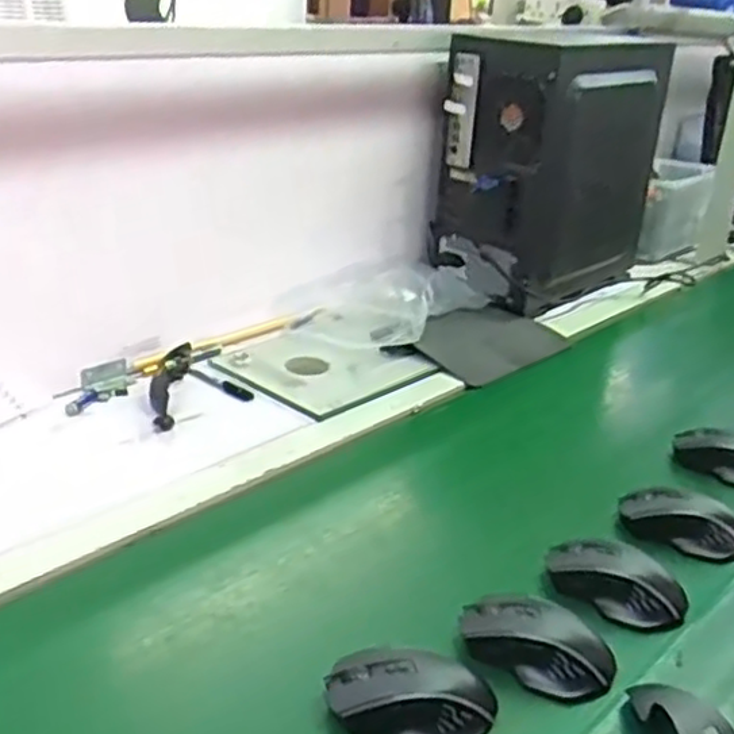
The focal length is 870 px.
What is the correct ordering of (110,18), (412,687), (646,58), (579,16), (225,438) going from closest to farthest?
1. (412,687)
2. (225,438)
3. (110,18)
4. (646,58)
5. (579,16)

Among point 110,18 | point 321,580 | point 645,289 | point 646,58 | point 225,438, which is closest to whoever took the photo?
point 321,580

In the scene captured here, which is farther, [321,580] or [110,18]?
[110,18]

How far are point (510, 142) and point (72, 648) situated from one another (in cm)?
90.3

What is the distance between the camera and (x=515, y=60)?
3.884ft

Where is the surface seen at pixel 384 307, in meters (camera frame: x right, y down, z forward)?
(0.024, -0.081, 1.181)

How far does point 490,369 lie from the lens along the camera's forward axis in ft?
3.707

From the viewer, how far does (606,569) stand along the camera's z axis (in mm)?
724

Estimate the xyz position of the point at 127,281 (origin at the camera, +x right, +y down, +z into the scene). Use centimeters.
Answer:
(-28.1, -10.0, 101.9)

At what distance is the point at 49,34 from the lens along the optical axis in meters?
0.904

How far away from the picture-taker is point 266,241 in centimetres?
116.0

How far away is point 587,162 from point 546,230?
124mm

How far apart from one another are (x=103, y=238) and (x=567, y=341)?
663 mm

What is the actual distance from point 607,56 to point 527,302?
357mm

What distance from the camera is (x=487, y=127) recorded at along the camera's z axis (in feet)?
4.113

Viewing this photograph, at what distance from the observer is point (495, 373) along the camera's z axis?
1128 millimetres

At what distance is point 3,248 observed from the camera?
0.889m

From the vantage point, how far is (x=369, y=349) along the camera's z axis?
117.8 cm

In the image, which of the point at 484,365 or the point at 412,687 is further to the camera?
the point at 484,365

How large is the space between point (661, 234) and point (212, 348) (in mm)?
980

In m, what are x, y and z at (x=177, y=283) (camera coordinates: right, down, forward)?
(-0.232, -0.103, 1.066)

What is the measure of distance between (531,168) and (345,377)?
1.379 feet

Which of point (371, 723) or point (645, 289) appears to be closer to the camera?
point (371, 723)
